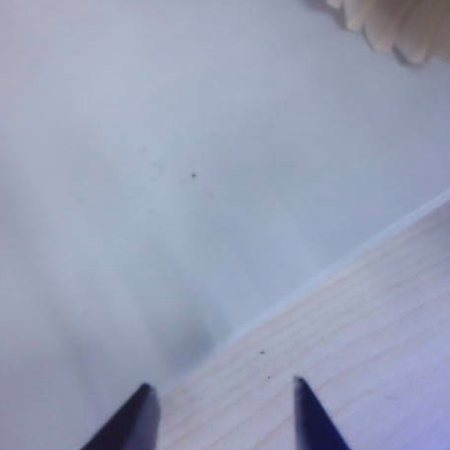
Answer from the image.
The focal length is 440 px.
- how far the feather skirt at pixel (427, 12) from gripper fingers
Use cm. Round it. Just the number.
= 14
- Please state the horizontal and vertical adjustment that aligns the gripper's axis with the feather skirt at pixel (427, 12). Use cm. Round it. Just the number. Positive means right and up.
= [6, 7]
